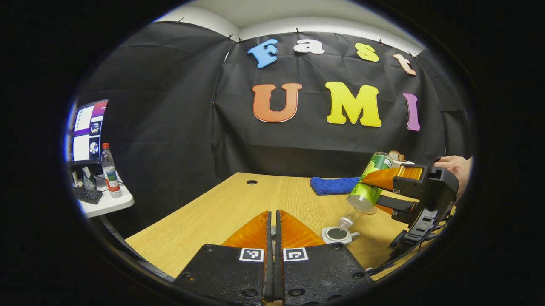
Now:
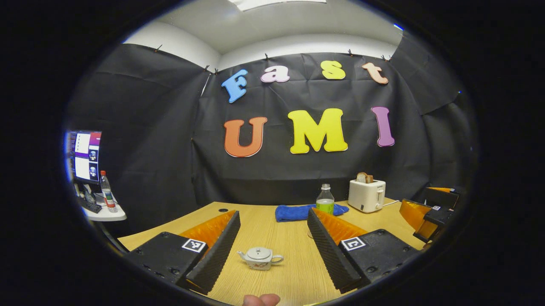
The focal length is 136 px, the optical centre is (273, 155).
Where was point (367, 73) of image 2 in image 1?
[397, 62]
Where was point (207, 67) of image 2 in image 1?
[230, 36]
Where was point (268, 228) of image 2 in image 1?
[312, 203]
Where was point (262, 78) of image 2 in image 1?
[295, 48]
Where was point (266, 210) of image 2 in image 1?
[299, 182]
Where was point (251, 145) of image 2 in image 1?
[284, 111]
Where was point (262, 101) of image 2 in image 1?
[295, 69]
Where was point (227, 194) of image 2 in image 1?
[251, 163]
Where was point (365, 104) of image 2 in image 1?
[397, 89]
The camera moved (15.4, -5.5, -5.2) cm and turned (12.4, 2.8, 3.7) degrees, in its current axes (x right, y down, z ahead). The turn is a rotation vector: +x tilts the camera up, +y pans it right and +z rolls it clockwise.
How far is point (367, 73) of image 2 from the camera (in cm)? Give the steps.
Match in image 1: (397, 62)
Lens distortion: too large to triangulate
Depth ≈ 65.8 cm
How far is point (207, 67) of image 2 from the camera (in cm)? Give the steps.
Match in image 1: (230, 36)
Lens distortion: too large to triangulate
Depth ≈ 104.4 cm
